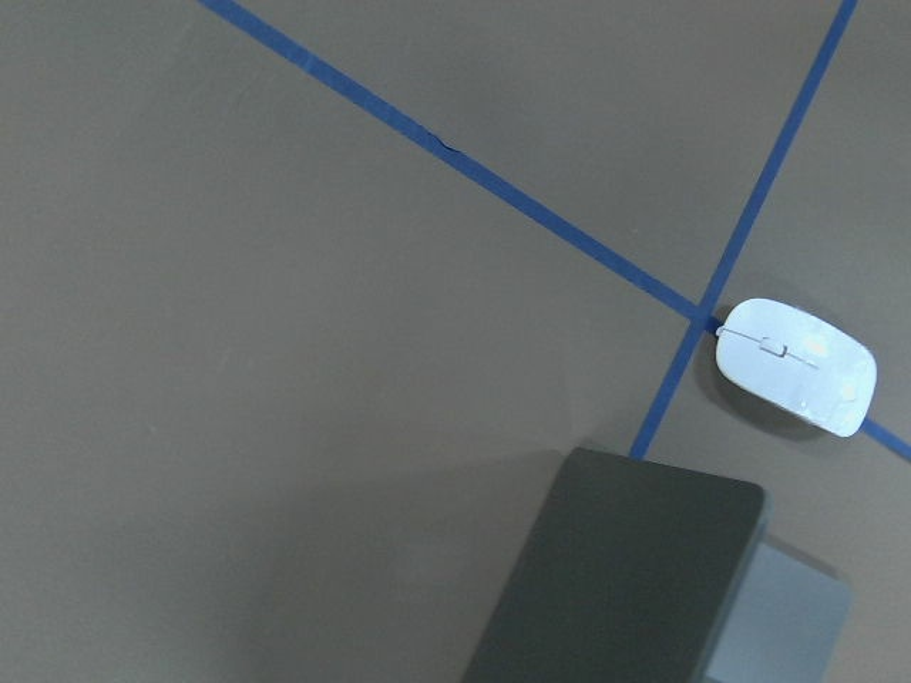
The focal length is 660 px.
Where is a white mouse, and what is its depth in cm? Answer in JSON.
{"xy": [776, 352], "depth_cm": 38.7}
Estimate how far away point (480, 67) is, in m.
0.360
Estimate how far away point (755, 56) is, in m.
0.407
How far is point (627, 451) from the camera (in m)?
0.384
